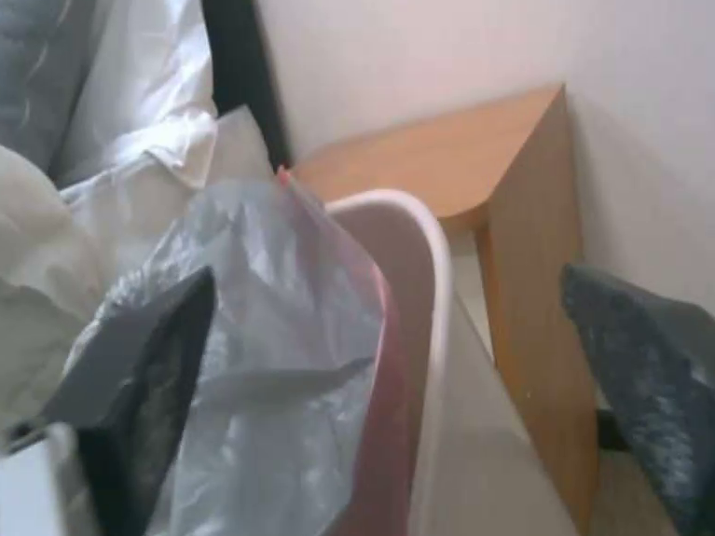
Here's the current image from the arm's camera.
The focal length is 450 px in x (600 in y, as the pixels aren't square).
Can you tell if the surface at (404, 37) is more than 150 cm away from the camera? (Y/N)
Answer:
N.
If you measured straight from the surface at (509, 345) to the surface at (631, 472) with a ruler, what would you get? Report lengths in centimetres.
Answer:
Around 44.7 cm.
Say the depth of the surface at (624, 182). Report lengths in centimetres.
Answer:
Close to 58.5 cm.
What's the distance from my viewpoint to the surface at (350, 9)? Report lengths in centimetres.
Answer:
Maybe 69.9 cm.
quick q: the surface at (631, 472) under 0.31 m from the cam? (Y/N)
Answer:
N.
